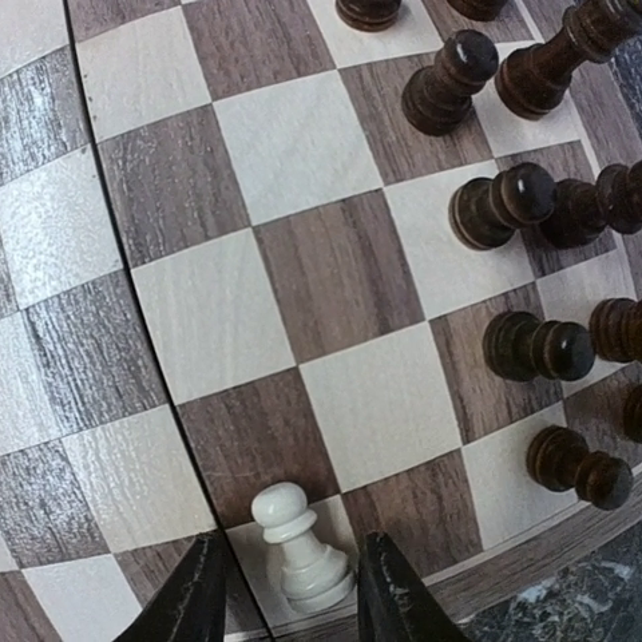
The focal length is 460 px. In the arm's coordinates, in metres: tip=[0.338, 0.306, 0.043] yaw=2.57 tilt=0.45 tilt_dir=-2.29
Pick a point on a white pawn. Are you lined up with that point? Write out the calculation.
White pawn: at (318, 581)
Spot straight below the gripper: (291, 554)
Error right in the picture ≈ 0.005 m
Error up in the picture ≈ -0.003 m
Picture right, in the arm's axes = (cos(yaw), sin(yaw)) = (cos(2.57), sin(2.57)) = (-0.841, 0.541)
Picture up, in the arm's axes = (-sin(yaw), cos(yaw)) = (-0.541, -0.841)
Move = error right × picture right + error up × picture up = 0.005 × (-0.841, 0.541) + (-0.003) × (-0.541, -0.841) = (-0.003, 0.005) m
Goal = tip + move = (0.338, 0.306) + (-0.003, 0.005) = (0.335, 0.311) m
Length of the move = √((-0.003)² + 0.005²) = 0.006 m
Lined up (within 0.02 m)? 0.006 < 0.02, so yes
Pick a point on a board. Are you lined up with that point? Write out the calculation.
Board: at (190, 293)
Spot straight below the gripper: (291, 554)
Error right in the picture ≈ -0.021 m
Error up in the picture ≈ 0.058 m
Picture right, in the arm's axes = (cos(yaw), sin(yaw)) = (cos(2.57), sin(2.57)) = (-0.841, 0.541)
Picture up, in the arm's axes = (-sin(yaw), cos(yaw)) = (-0.541, -0.841)
Move = error right × picture right + error up × picture up = -0.021 × (-0.841, 0.541) + 0.058 × (-0.541, -0.841) = (-0.014, -0.060) m
Goal = tip + move = (0.338, 0.306) + (-0.014, -0.060) = (0.324, 0.246) m
Length of the move = √((-0.014)² + (-0.060)²) = 0.062 m
Lined up (within 0.02 m)? 0.062 ≥ 0.02, so no
